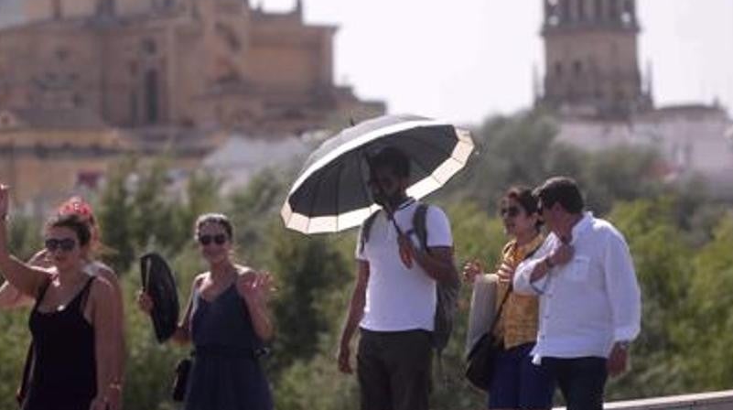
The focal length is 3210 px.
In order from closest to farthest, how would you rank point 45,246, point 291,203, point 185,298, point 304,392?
1. point 45,246
2. point 291,203
3. point 304,392
4. point 185,298

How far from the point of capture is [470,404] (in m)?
49.3

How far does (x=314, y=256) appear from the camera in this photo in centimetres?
7944

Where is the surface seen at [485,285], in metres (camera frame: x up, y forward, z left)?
(-0.39, 15.59, -0.58)

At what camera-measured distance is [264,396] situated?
1409 centimetres

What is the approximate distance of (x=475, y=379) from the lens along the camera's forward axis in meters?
15.5

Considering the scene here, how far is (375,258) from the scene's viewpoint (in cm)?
1523

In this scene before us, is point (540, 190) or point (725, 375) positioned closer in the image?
point (540, 190)

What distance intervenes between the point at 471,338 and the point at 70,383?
9.63ft

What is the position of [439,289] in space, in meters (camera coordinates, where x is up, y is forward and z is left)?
(-0.40, 15.32, -0.35)

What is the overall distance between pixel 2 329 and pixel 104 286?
56.7 m

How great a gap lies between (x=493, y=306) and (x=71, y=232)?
3060mm

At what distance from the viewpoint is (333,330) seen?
2866 inches

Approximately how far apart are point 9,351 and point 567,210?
51.4 m

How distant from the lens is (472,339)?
1551 cm

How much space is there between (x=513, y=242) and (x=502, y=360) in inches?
23.4

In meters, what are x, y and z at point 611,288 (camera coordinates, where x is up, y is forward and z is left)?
(-0.38, 14.53, -1.11)

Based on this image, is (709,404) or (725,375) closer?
(709,404)

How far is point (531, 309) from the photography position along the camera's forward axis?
15445 mm

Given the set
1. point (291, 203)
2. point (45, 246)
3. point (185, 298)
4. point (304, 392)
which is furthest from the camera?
point (185, 298)

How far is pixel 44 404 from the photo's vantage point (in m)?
13.1

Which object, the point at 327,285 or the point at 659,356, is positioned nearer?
the point at 659,356

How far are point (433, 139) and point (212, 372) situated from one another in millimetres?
2426
